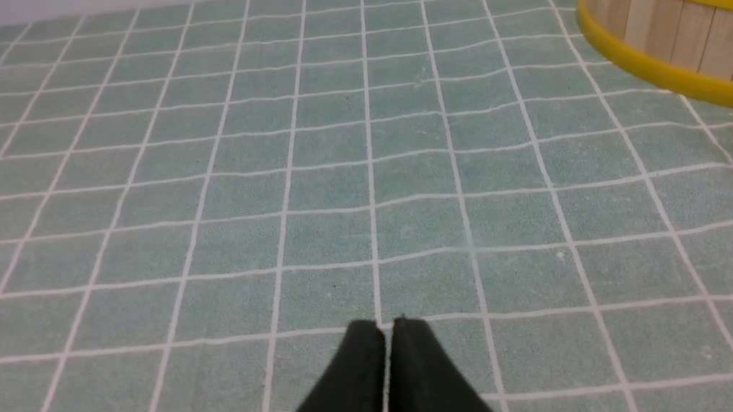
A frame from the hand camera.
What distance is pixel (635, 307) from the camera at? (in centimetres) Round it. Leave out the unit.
28
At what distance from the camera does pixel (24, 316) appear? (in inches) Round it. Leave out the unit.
13
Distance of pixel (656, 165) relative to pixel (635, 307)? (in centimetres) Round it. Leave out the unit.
10
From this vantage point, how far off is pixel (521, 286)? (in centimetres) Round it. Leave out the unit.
30
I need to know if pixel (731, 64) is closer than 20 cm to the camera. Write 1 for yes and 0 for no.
0
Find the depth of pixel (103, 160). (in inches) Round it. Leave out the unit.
16
